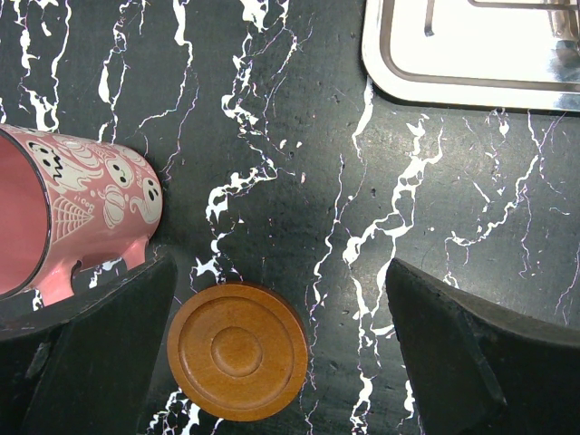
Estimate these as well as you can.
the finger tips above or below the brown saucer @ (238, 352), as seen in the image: Above
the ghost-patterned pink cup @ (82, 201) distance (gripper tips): 107 mm
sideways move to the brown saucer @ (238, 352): Left: 33 mm
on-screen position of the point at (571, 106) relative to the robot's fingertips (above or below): Above
